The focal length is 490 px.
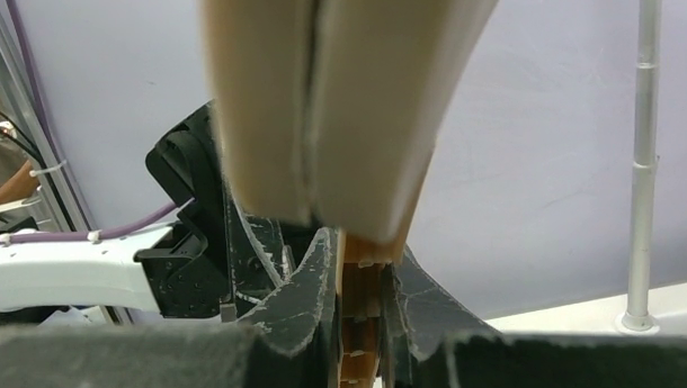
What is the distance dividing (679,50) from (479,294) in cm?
47.0

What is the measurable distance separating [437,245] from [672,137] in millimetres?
389

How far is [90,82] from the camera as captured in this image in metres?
0.675

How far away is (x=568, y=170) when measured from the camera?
72.1cm

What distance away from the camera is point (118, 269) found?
0.389 meters

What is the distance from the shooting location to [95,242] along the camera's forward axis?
0.417 meters

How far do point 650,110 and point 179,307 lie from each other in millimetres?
514

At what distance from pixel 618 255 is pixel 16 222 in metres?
0.930

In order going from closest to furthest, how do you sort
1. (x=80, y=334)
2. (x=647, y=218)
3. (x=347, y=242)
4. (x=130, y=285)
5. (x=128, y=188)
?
(x=80, y=334), (x=347, y=242), (x=130, y=285), (x=647, y=218), (x=128, y=188)

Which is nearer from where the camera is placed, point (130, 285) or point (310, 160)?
point (310, 160)

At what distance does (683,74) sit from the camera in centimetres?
66.2

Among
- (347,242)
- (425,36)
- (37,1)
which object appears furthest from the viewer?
(37,1)

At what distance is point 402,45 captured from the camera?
7.4 centimetres

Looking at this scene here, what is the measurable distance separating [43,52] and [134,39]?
0.124m

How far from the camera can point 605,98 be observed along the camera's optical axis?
67.6cm

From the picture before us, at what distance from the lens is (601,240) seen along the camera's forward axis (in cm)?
76.8

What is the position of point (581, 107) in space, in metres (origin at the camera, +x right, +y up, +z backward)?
(0.344, 0.125, -0.681)

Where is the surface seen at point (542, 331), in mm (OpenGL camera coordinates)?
(287, -197, -689)

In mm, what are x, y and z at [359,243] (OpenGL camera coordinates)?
(4, -11, -110)

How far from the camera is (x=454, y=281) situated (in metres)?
0.800

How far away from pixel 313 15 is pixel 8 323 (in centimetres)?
50.1

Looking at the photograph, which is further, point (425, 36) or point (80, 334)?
point (425, 36)
